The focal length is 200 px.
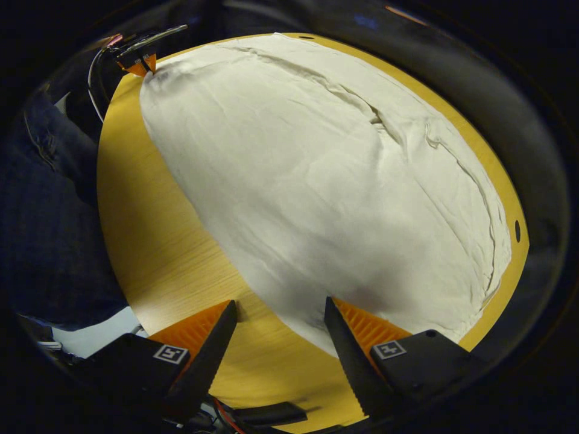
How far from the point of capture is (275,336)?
14.7 cm

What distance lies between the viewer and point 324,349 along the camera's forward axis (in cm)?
14.5

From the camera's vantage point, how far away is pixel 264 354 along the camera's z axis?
14.1 centimetres

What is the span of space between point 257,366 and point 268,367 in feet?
0.034

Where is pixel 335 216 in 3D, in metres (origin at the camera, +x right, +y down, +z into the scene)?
(0.042, -0.001, 0.172)

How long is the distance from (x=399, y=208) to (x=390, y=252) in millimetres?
54

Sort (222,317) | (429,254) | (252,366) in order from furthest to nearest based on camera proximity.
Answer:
(429,254)
(252,366)
(222,317)

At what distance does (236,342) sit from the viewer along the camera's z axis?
0.464ft

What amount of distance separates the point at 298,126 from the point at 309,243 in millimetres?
145

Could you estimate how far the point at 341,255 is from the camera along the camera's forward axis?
0.164 meters

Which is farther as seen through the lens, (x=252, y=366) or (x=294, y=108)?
(x=294, y=108)

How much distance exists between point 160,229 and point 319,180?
6.50 inches

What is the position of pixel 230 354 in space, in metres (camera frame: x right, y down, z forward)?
(-0.055, 0.152, 0.138)

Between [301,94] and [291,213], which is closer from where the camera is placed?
[291,213]

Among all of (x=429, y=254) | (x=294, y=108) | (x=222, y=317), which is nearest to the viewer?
(x=222, y=317)

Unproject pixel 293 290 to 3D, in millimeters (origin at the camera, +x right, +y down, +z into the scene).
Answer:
(4, 71, 157)

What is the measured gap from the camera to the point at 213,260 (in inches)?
6.24

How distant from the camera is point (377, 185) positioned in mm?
187

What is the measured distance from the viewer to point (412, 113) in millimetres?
236

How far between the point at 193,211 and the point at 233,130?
10.9 cm

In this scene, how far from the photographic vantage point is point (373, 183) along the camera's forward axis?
0.187 m

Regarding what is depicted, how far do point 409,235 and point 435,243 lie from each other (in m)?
0.044

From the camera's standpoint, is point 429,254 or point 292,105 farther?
point 292,105
